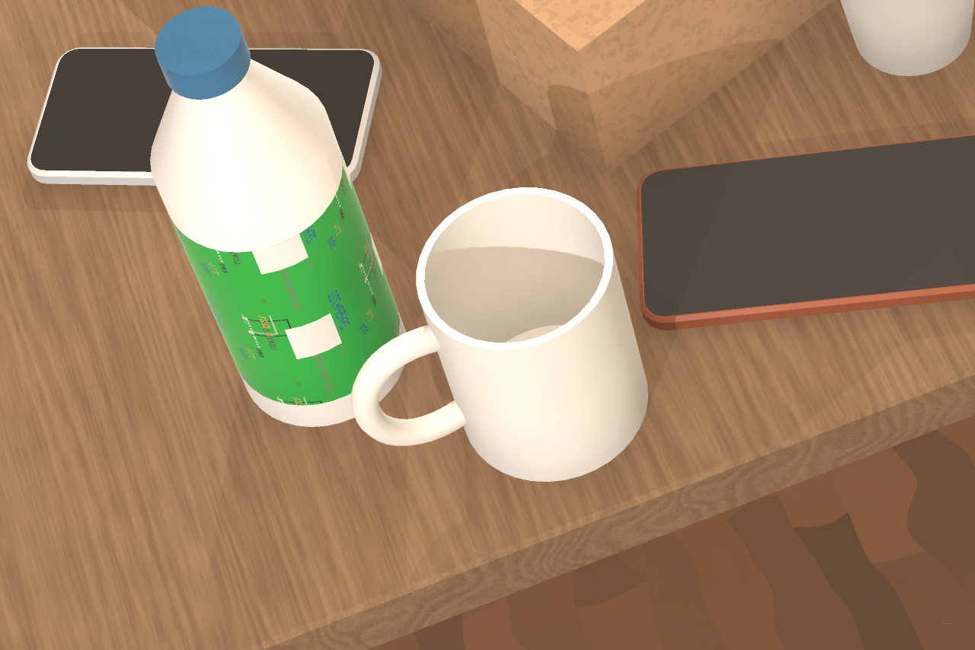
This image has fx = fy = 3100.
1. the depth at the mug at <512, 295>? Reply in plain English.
Estimated at 1.16 meters.
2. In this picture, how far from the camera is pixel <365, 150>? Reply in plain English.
1.25 meters, roughly.
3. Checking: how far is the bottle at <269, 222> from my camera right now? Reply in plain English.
About 1.07 meters from the camera.
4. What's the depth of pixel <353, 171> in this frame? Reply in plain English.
Pixel <353, 171> sits about 1.24 meters away.
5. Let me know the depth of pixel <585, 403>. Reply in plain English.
Around 1.11 meters.
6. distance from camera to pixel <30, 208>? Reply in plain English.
Pixel <30, 208> sits about 1.26 meters away.
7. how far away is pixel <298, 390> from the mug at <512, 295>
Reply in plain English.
That's roughly 0.09 meters.
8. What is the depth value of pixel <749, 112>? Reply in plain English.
Pixel <749, 112> sits about 1.22 meters away.
